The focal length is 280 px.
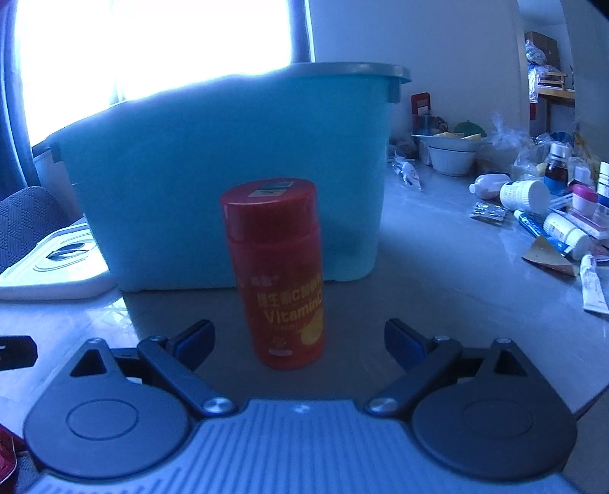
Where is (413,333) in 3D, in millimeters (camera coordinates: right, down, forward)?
(44, 31, 104)

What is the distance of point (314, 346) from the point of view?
0.551 feet

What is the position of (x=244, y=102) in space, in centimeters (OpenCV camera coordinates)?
(-3.7, -9.7, 15.8)

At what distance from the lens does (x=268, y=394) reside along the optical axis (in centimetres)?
15.4

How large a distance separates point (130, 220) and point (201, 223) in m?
0.07

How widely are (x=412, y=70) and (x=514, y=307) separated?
32.31 inches

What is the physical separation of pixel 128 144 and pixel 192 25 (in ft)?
3.31

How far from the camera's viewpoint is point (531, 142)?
473mm

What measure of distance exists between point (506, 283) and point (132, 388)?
0.29m

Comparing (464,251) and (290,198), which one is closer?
(290,198)

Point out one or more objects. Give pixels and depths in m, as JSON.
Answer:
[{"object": "bottle", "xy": [277, 274], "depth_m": 0.135}, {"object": "bin", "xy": [228, 171], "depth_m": 0.187}]

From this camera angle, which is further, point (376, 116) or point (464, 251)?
point (464, 251)

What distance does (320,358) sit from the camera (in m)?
0.18

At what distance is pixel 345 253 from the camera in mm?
230

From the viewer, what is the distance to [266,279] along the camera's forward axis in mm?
136

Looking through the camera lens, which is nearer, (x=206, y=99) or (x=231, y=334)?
(x=206, y=99)

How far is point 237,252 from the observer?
0.14m

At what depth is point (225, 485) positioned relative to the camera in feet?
0.11
